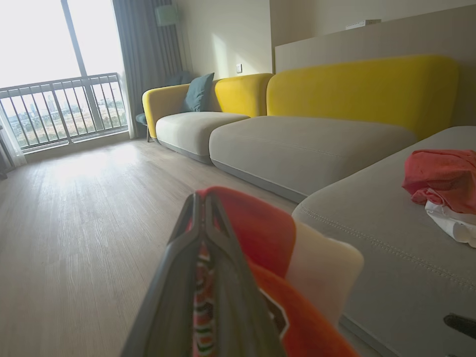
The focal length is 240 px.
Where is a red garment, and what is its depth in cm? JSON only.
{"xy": [263, 224], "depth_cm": 10.3}
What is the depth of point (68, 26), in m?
3.023
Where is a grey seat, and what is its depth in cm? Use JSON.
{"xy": [428, 278], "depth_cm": 40.8}
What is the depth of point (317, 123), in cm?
131.9
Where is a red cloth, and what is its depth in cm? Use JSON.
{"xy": [444, 181], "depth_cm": 43.4}
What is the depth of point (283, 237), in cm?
10.4
